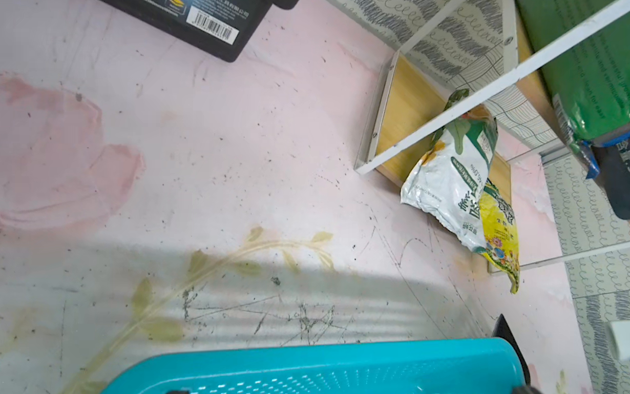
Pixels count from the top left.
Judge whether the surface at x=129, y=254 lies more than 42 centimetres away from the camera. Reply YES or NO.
NO

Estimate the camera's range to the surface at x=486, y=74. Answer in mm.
646 millimetres

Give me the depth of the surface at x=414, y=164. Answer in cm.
44.2 centimetres

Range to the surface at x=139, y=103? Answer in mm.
312 millimetres

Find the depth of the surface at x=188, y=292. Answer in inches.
11.1 inches

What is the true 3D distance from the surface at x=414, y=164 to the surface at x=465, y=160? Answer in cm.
6.3 centimetres

